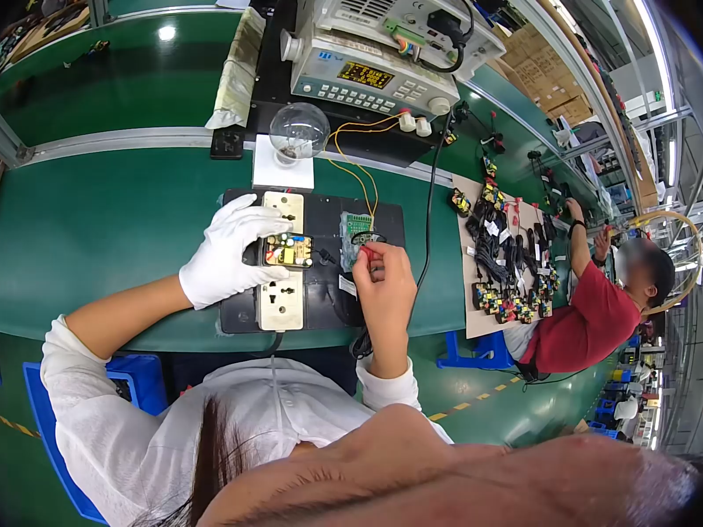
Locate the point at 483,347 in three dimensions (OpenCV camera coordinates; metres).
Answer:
(0.886, 0.550, 1.580)

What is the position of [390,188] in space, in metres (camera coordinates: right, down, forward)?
(0.072, -0.138, 0.480)

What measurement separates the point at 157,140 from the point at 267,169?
0.620ft

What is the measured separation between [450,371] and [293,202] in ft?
5.308

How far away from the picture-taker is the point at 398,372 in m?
0.361

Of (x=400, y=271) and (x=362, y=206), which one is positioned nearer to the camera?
(x=400, y=271)

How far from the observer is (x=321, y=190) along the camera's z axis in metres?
0.384

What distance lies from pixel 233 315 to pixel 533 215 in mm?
883

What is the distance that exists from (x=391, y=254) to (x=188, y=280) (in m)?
0.238

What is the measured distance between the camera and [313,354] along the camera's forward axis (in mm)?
506

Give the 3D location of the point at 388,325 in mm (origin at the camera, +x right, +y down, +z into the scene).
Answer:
(47, 77, 330)

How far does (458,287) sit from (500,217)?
0.805 feet

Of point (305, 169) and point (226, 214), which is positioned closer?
point (226, 214)

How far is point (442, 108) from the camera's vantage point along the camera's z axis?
0.311 meters

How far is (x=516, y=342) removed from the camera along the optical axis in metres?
1.032

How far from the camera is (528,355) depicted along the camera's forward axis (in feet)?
3.133

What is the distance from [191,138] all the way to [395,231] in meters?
0.358

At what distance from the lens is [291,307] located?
30.8 centimetres

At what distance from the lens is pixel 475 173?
0.628m

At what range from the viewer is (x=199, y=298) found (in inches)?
10.53
